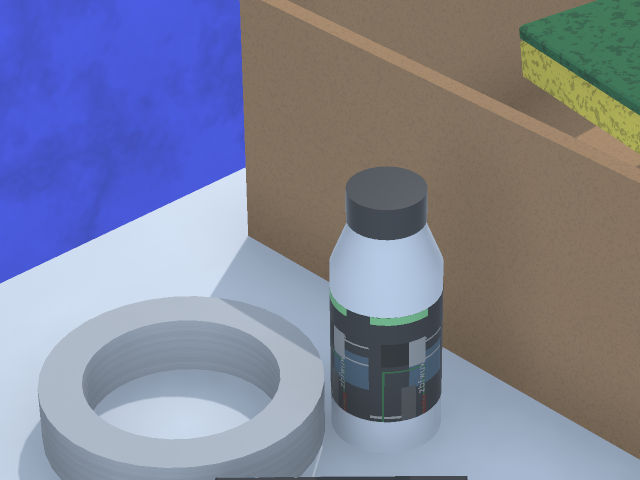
Tell me the distance from the viewpoint to the bottle at (386, 315). Use meters. Number only. 0.893
Tell me the distance from the viewpoint to the spot at (340, 67). Use meters. Number only. 0.962
Tell me the distance from the viewpoint to the spot at (534, 263). Use meters. Number only. 0.923
